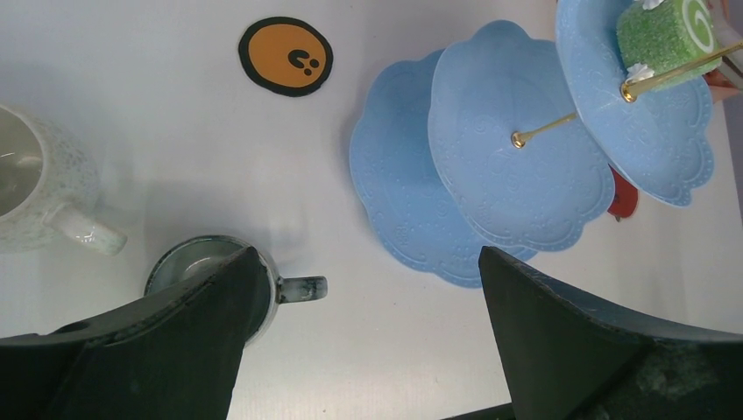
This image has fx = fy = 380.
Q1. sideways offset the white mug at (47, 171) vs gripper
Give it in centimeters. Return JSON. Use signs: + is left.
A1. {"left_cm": 18.8}

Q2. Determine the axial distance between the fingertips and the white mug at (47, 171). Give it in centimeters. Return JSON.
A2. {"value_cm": 7.5}

